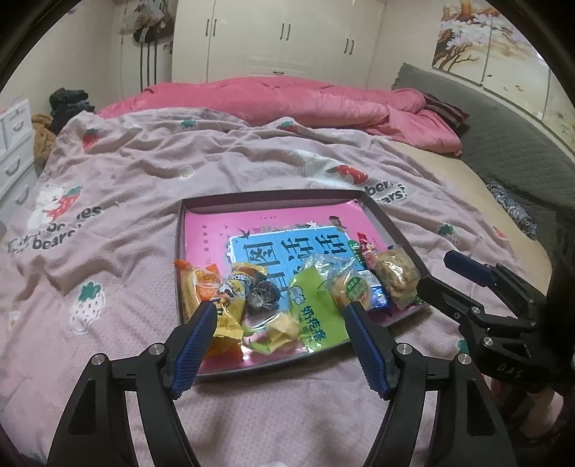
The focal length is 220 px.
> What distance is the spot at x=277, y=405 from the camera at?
6.2 inches
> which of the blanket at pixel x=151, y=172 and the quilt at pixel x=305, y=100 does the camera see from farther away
the quilt
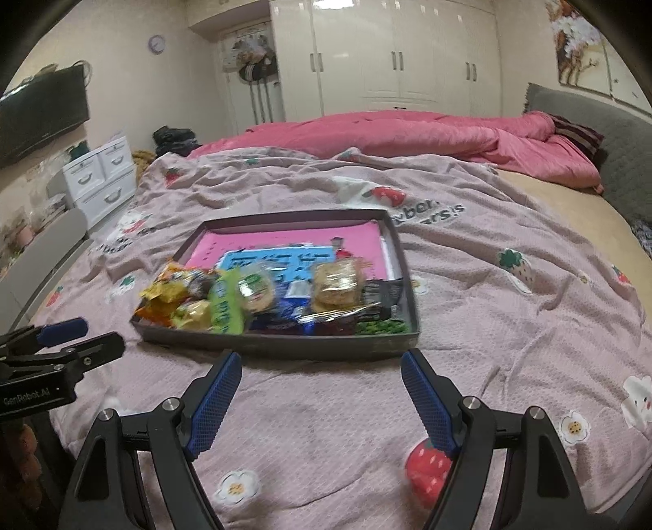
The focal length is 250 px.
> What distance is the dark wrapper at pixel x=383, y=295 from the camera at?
8.8 inches
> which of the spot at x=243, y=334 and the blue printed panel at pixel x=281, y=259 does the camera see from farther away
the blue printed panel at pixel x=281, y=259
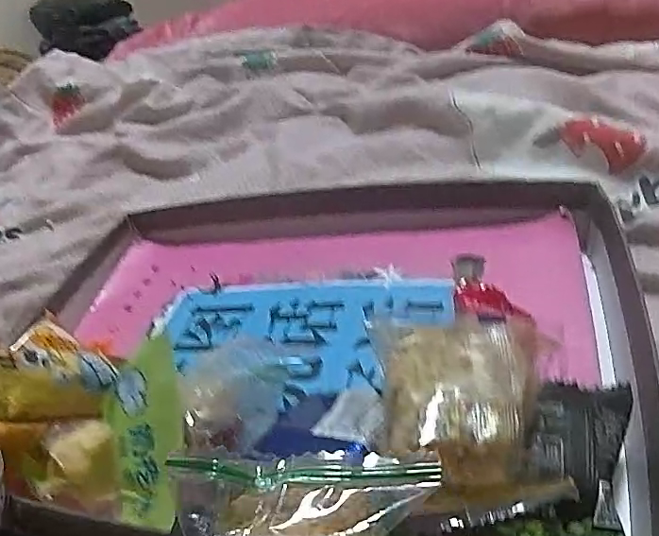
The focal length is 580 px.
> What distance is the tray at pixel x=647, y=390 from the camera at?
7.2 inches
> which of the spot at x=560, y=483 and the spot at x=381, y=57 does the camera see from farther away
the spot at x=381, y=57
